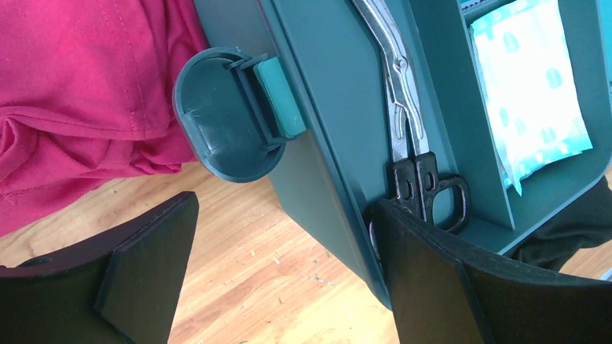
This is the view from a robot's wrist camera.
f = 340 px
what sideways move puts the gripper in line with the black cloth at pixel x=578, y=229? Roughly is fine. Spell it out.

right: twenty-five centimetres

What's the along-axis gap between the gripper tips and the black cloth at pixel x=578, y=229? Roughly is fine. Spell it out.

six centimetres

